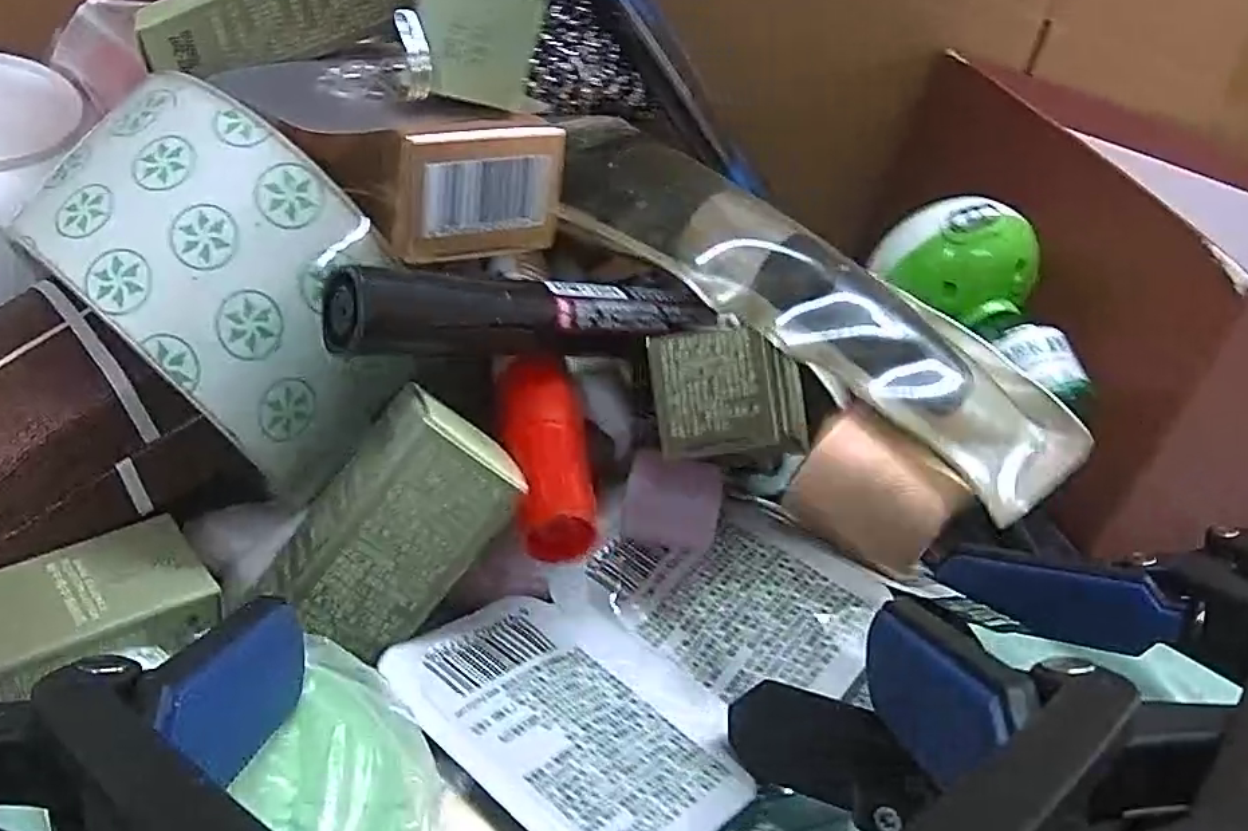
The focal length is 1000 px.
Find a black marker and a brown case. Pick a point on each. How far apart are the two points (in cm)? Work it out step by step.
Black marker: at (502, 308), depth: about 17.0 cm
Brown case: at (8, 442), depth: about 15.3 cm
Offset across the image: about 8.9 cm
Depth offset = 17.0 - 15.3 = 1.7 cm
Total distance = sqrt(offset across the image^2 + depth offset^2) = sqrt(8.9^2 + 1.7^2) = 9.1 cm
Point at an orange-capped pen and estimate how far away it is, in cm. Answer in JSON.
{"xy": [548, 457], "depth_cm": 17.0}
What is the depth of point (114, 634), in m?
0.15
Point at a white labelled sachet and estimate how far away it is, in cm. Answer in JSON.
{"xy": [582, 727], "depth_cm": 15.9}
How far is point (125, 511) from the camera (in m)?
0.17
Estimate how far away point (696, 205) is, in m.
0.19
